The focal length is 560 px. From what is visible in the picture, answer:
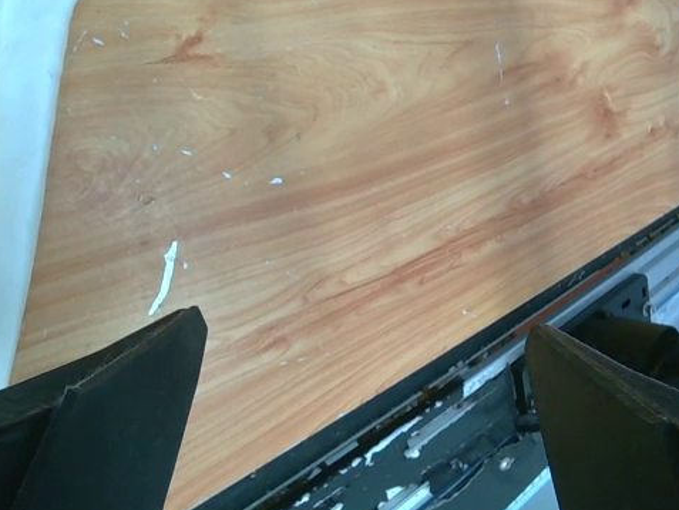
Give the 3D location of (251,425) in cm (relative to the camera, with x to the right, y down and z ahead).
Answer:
(-4.4, 8.5, 28.0)

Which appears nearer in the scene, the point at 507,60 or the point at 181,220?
the point at 181,220

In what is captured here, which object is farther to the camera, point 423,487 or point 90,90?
point 423,487

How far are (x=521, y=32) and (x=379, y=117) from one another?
14.7 cm

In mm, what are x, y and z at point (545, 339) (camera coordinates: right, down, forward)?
(50, 20, 131)

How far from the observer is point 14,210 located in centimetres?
20.4

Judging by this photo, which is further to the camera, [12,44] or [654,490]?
[12,44]

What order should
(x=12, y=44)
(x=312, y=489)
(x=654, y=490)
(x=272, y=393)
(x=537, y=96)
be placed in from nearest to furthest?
(x=654, y=490), (x=12, y=44), (x=272, y=393), (x=312, y=489), (x=537, y=96)

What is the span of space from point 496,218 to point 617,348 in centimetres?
14.9

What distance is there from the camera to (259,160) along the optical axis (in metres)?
0.271

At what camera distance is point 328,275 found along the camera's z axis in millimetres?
300

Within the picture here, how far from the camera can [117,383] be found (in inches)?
4.01

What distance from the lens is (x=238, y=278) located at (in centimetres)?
27.0

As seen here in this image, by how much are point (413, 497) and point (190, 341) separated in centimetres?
26.6

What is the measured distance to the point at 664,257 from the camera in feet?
1.789

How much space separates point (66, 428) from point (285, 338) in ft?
0.670

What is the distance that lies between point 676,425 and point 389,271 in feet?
0.815

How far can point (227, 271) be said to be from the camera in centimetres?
26.6

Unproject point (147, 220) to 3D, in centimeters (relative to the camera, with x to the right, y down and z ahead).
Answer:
(-8.2, -1.5, 24.2)

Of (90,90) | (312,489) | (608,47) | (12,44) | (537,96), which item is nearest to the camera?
(12,44)

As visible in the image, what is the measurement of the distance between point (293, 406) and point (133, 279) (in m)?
0.109

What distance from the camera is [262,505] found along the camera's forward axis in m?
0.298

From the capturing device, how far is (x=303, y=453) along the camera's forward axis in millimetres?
309
